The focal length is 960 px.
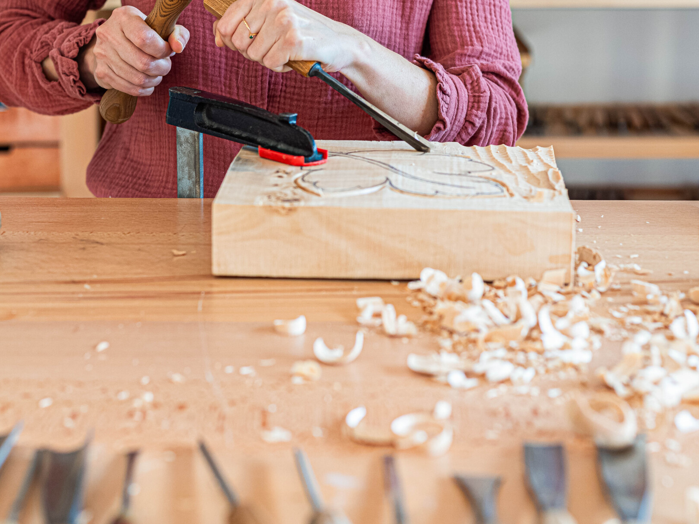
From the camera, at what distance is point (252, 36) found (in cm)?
96

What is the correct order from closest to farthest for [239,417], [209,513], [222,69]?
[209,513]
[239,417]
[222,69]

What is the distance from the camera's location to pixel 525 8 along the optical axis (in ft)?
7.28

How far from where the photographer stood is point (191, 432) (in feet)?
1.94

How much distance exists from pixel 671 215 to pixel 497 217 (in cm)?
29

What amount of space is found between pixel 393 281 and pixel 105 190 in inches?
24.4

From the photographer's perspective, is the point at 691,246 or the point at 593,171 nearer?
the point at 691,246

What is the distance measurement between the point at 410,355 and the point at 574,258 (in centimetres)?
23

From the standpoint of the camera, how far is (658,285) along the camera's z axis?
813mm

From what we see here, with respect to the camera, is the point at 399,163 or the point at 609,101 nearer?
the point at 399,163

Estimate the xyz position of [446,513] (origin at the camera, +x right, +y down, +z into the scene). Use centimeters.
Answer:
(5, 14, 52)

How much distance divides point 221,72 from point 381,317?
0.59m

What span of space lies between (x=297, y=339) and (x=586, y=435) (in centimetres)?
23

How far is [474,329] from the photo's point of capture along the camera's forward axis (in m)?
0.72

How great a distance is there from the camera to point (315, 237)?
0.81 meters

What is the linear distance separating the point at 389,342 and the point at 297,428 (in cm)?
14

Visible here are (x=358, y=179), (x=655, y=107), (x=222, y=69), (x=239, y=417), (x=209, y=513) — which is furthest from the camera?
(x=655, y=107)

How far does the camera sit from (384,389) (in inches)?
25.5

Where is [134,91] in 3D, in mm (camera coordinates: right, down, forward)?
(-239, -190, 1059)

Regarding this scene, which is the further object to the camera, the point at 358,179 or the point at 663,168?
the point at 663,168

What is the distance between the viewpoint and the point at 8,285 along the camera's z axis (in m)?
0.81

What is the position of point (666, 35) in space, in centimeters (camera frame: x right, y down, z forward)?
(85, -61, 253)

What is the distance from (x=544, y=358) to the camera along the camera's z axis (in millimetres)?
688
